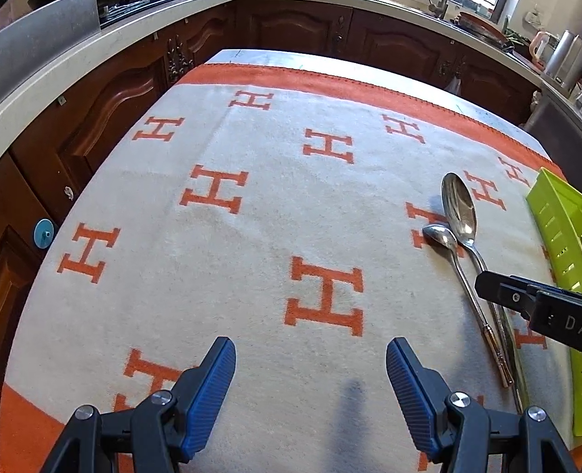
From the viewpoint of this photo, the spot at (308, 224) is 20 cm away.
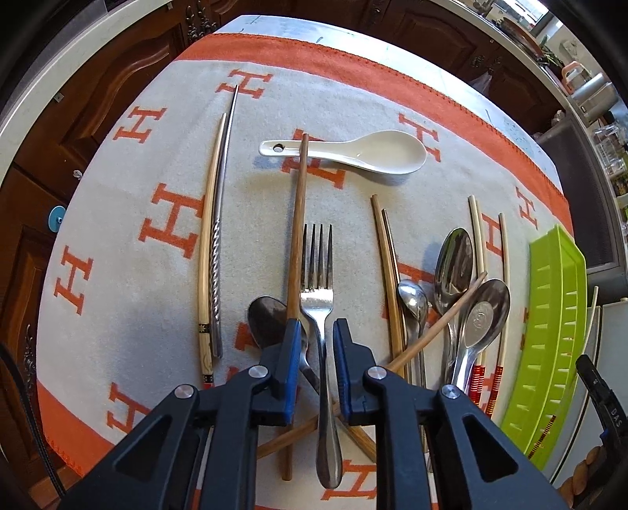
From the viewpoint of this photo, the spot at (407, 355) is 14 cm away.
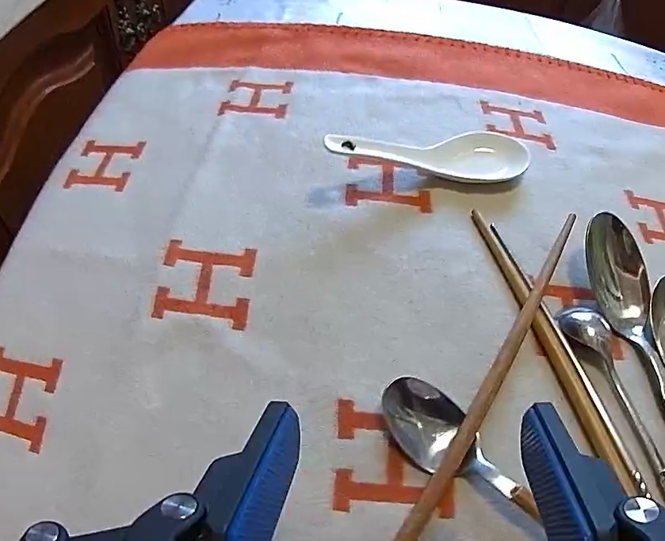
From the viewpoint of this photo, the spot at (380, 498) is 17 cm away.
